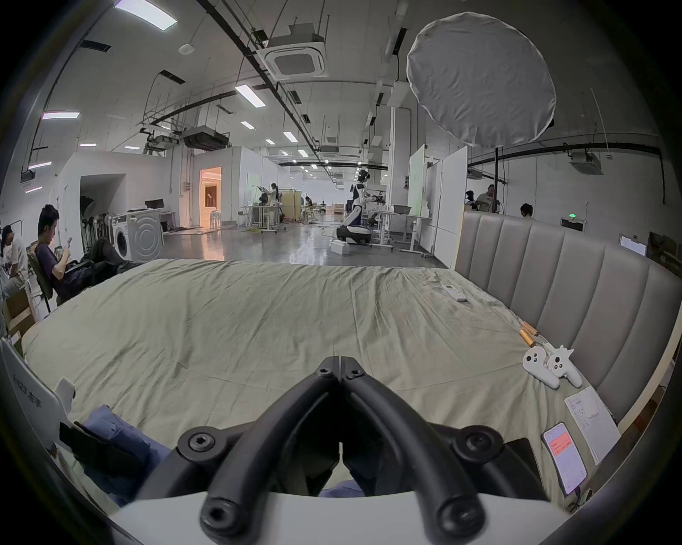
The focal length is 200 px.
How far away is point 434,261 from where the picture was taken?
3242 millimetres

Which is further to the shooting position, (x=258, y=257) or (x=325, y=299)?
(x=258, y=257)

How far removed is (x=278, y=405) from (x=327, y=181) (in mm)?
7579

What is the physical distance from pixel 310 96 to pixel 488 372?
782.6 centimetres

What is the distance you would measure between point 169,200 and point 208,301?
793.1 centimetres

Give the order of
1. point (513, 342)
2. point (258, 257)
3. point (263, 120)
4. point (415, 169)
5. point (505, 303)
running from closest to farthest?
point (513, 342)
point (505, 303)
point (258, 257)
point (415, 169)
point (263, 120)

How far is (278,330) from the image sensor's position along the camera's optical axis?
1.583 feet

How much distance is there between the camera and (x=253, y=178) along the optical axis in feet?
21.912

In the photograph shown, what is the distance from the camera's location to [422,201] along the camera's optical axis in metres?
3.432

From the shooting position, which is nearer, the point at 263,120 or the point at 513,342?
the point at 513,342

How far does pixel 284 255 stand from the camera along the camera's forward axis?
10.592ft

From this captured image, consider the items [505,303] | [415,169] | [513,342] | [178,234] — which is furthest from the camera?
[178,234]

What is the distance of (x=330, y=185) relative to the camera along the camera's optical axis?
684.9 cm

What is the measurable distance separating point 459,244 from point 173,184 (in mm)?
8441

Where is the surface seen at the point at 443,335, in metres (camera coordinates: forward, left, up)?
(0.483, -0.277, -0.168)

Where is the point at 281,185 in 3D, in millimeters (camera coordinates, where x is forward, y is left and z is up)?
(6927, 2230, 3311)

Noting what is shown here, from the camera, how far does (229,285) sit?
2.363ft

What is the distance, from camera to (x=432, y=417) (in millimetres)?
259

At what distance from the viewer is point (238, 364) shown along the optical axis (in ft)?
1.150

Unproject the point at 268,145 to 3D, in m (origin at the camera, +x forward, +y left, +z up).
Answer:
(6.667, 2.912, 5.075)

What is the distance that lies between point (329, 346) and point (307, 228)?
19.642 feet

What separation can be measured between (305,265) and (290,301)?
0.396 m

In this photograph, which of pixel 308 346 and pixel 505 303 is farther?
pixel 505 303
